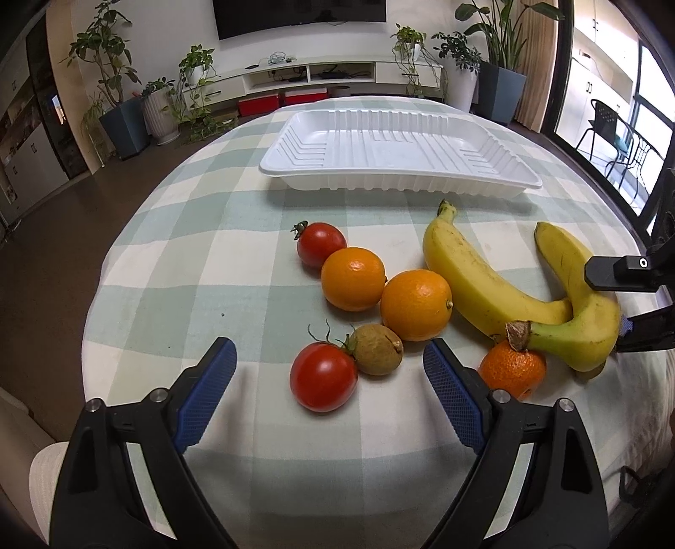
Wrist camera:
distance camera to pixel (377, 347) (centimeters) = 12.8
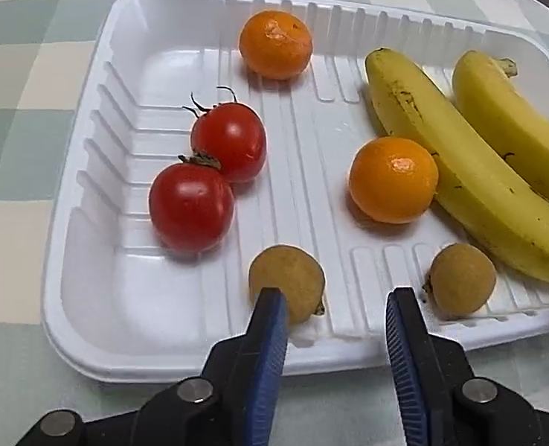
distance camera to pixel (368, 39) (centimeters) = 26.5
